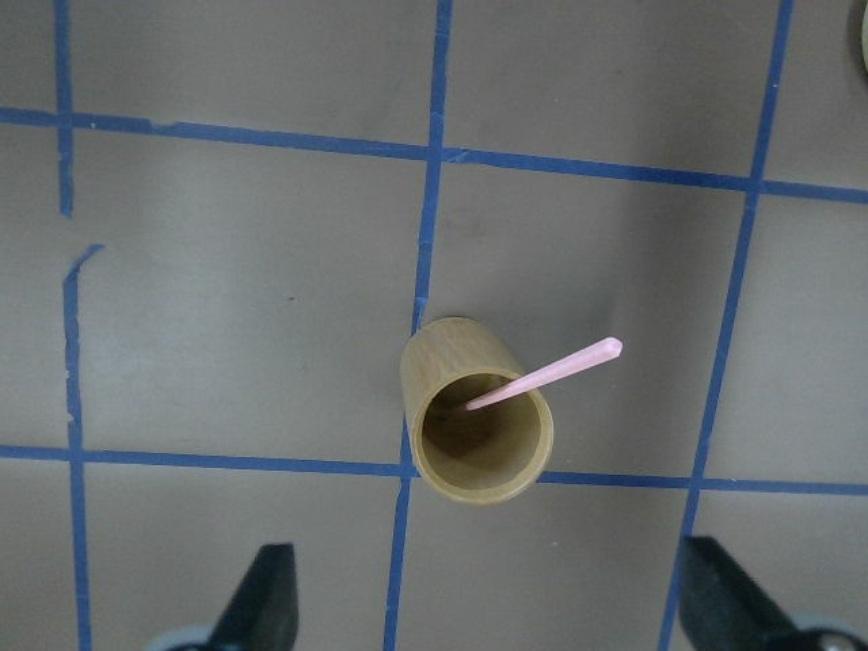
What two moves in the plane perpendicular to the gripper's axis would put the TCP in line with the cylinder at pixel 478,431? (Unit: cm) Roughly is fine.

right: 2, then down: 4

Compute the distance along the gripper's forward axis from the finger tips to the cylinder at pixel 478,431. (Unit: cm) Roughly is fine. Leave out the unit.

27

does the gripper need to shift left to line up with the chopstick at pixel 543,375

Nope.

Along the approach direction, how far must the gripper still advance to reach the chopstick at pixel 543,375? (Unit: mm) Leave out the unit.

153

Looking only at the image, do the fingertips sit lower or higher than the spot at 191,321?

Lower.

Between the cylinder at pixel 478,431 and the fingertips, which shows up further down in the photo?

The fingertips.

